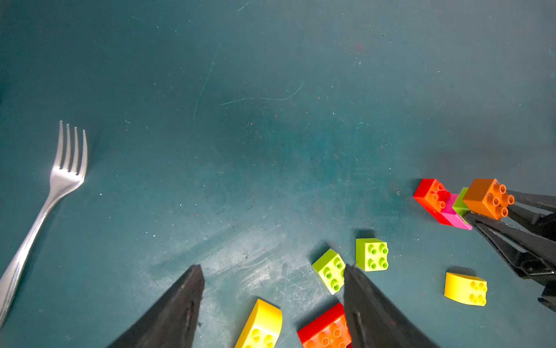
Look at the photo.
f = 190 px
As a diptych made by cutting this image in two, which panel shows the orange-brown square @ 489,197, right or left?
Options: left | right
right
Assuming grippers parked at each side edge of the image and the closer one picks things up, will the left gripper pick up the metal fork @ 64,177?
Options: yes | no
yes
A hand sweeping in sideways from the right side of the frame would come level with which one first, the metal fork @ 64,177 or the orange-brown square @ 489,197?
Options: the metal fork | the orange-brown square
the orange-brown square
